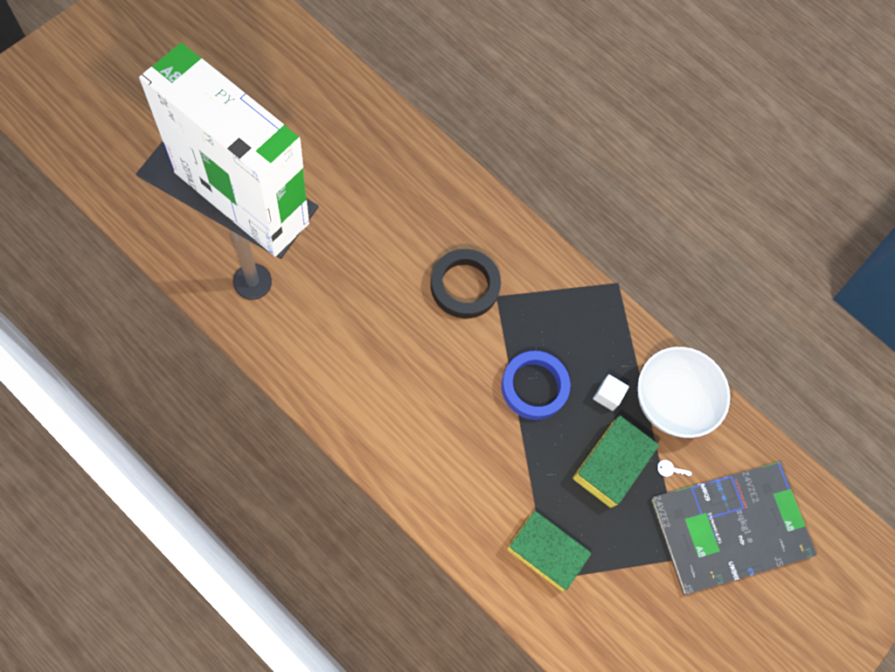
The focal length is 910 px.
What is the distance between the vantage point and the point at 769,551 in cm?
135.9

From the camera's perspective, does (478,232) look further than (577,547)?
Yes

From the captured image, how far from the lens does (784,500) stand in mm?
1388

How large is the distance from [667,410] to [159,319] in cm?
135.6

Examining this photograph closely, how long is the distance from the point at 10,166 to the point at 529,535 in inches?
70.11

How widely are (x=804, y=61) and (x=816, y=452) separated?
1.194 meters

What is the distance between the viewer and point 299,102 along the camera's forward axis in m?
1.553

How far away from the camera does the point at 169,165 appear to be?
3.782ft

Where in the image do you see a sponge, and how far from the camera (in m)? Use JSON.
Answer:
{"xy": [615, 462], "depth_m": 1.354}

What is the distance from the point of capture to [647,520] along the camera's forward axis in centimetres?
137.0

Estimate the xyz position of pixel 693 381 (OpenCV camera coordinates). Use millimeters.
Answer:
(390, 71, 1440)

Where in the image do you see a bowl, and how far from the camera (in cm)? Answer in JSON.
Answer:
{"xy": [683, 392], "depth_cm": 144.0}

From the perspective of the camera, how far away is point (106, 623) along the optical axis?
2014 mm

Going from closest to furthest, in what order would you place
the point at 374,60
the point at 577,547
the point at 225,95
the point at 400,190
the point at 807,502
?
the point at 225,95, the point at 577,547, the point at 807,502, the point at 400,190, the point at 374,60

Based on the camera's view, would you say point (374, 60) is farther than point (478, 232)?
Yes

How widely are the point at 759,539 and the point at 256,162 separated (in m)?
0.927

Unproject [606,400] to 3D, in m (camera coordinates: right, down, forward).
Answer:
(0.245, 0.099, 1.399)

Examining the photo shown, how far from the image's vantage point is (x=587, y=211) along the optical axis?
8.116ft

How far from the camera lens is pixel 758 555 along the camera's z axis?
135.5 cm
